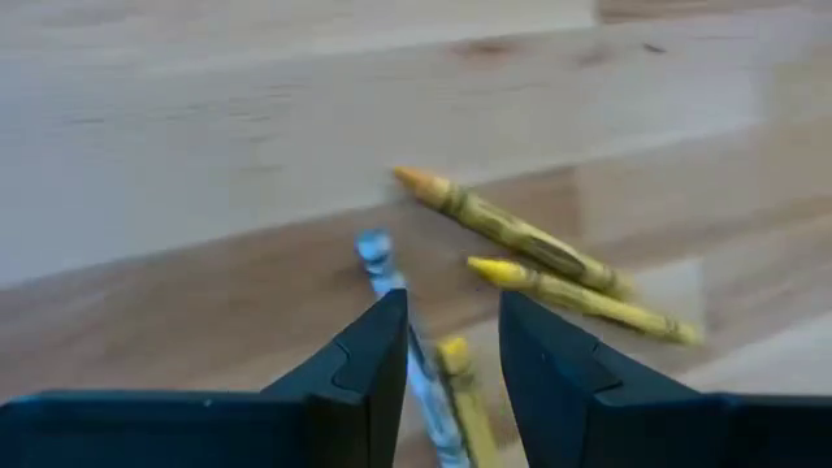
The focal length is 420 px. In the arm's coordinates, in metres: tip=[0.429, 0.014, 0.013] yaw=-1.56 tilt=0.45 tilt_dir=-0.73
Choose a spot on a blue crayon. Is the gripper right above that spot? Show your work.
Blue crayon: pixel (373, 245)
Going straight down, the gripper lands at: (431, 298)
Offset right in the image ≈ -0.018 m
Offset up in the image ≈ 0.017 m
Image right, in the arm's axes = (cos(yaw), sin(yaw)) = (cos(-1.56), sin(-1.56)) = (0.011, -1.000)
Image up, in the arm's axes = (-sin(yaw), cos(yaw)) = (1.000, 0.011)
Move = offset right * image right + offset up * image up = -0.018 * (0.011, -1.000) + 0.017 * (1.000, 0.011) = (0.017, 0.018) m
New position = tip + move = (0.429, 0.014) + (0.017, 0.018) = (0.446, 0.032) m
Distance to move = sqrt(0.017^2 + 0.018^2) = 0.025 m
Lined up (within 0.02 m)? 0.025 >= 0.02, so no
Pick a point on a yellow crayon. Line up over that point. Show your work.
Yellow crayon: pixel (443, 195)
Going straight down, the gripper lands at: (431, 298)
Offset right in the image ≈ 0.002 m
Offset up in the image ≈ 0.031 m
Image right, in the arm's axes = (cos(yaw), sin(yaw)) = (cos(-1.56), sin(-1.56)) = (0.011, -1.000)
Image up, in the arm's axes = (-sin(yaw), cos(yaw)) = (1.000, 0.011)
Move = offset right * image right + offset up * image up = 0.002 * (0.011, -1.000) + 0.031 * (1.000, 0.011) = (0.031, -0.002) m
New position = tip + move = (0.429, 0.014) + (0.031, -0.002) = (0.460, 0.012) m
Distance to move = sqrt(0.031^2 + (-0.002)^2) = 0.031 m
Lined up before moving (within 0.02 m)? 0.031 >= 0.02, so no
